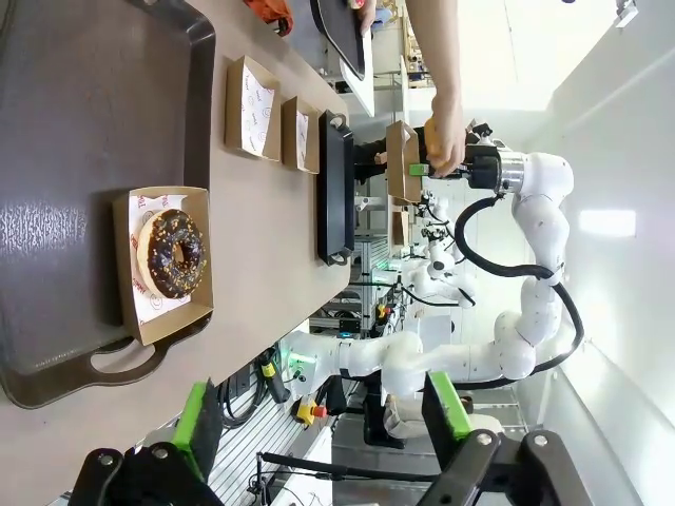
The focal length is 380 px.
what is distance of pixel (601, 318) to the camera
I need it in feet. Digits only.
8
Depth estimate for pixel (411, 80), please. I need it in feet. Digits only.
14
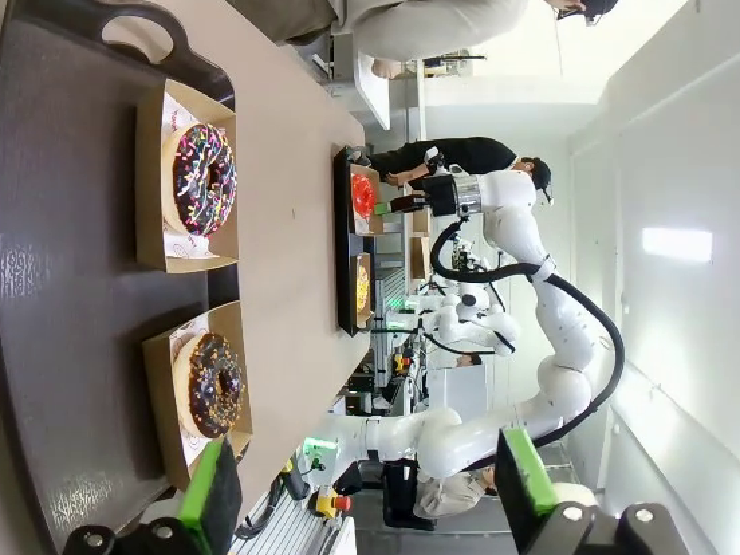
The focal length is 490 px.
what is distance of pixel (126, 191) to the camera
I need it in feet. Digits only.
1
Depth estimate for pixel (397, 381), please. I need it in feet. Digits only.
9
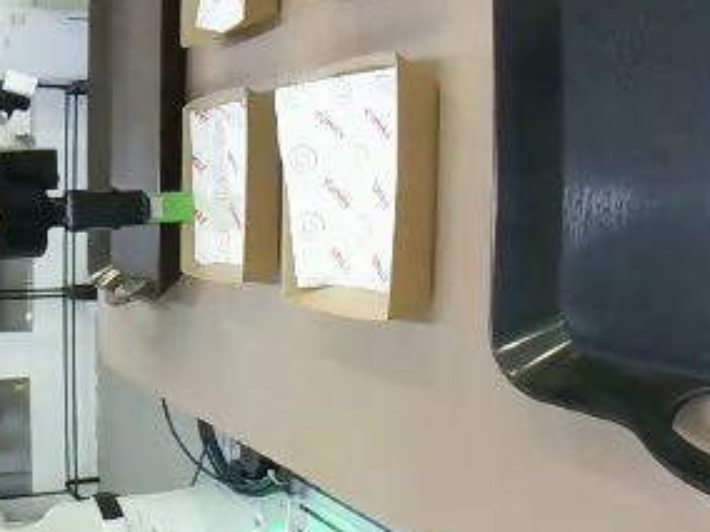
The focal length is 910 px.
what is distance of pixel (201, 408) to the camera
I need it in feet. Digits only.
3
Depth estimate for pixel (328, 413), please. I need it in feet. Digits only.
2
